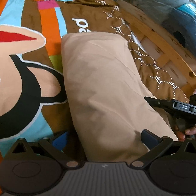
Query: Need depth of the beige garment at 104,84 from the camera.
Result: 15.8 cm
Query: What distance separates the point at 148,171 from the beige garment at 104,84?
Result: 12.7 cm
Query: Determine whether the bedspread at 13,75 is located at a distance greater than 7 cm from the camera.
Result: yes
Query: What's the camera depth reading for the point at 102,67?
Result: 17.4 cm
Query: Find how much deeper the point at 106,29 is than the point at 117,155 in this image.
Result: 30.0 cm
